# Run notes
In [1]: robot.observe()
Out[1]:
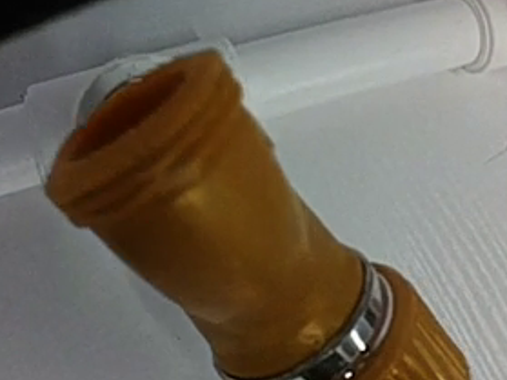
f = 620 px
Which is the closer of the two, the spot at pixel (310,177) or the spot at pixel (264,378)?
spot at pixel (264,378)

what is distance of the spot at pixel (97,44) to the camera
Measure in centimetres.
20.5

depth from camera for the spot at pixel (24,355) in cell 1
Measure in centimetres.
18.7

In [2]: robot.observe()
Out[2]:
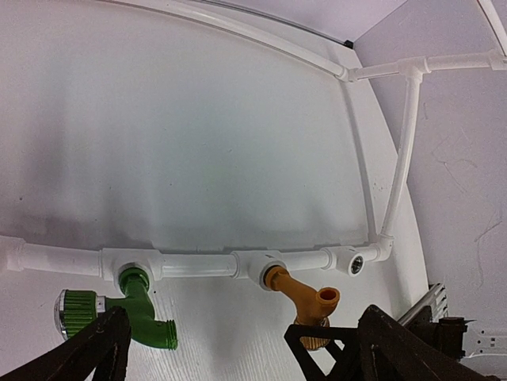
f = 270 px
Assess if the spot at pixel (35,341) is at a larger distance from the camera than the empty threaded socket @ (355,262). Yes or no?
no

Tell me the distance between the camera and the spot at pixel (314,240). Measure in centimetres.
40.5

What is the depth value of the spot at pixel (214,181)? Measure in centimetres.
35.3

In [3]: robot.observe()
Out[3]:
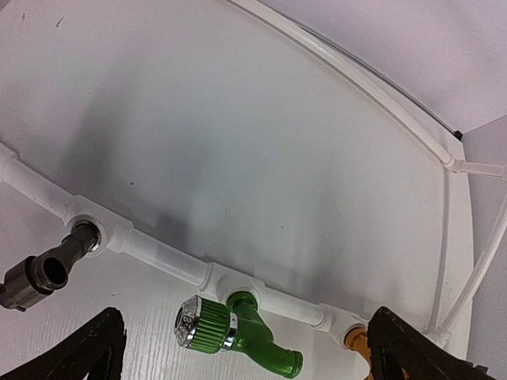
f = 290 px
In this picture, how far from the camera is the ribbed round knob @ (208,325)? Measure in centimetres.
16.3

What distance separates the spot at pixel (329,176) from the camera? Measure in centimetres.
40.7

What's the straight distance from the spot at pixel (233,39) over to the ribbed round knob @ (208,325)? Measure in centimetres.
39.4

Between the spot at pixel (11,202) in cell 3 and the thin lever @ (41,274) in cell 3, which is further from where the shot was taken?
spot at pixel (11,202) in cell 3

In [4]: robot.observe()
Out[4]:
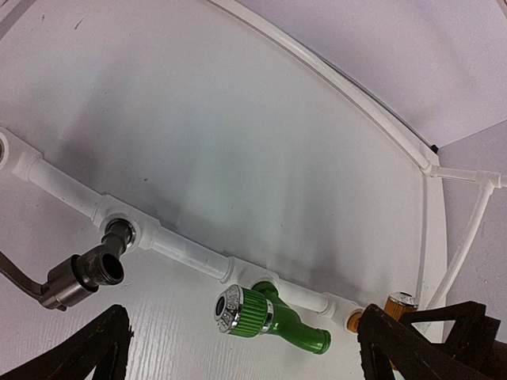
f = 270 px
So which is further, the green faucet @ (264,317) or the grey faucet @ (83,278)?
green faucet

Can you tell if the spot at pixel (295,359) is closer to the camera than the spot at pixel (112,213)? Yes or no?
no

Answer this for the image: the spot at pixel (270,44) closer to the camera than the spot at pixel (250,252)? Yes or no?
no

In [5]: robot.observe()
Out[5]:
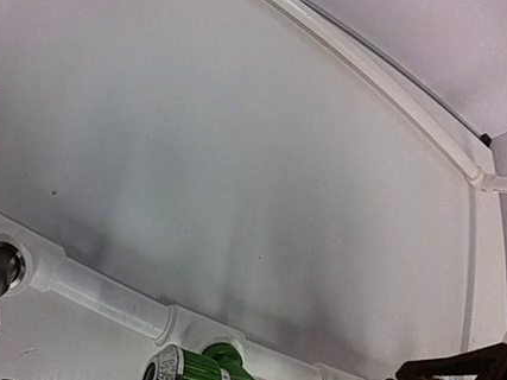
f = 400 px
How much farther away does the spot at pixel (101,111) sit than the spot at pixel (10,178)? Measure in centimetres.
5.8

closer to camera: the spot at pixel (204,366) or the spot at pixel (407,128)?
spot at pixel (204,366)

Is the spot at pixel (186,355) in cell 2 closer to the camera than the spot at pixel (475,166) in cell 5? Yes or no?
yes

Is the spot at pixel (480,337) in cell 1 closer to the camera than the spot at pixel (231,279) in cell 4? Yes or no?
yes

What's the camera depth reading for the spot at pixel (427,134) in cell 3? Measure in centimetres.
53.2

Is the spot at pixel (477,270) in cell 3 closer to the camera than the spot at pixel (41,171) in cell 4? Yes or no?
no

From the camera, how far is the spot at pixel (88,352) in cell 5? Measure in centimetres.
25.3

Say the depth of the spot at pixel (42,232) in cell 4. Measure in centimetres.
21.7

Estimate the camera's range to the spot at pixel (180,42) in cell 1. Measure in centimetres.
20.9

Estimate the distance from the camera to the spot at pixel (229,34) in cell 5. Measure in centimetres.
42.7

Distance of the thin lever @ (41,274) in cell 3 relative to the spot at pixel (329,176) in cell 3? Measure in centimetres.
37.0

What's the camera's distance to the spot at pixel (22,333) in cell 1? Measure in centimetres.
18.8

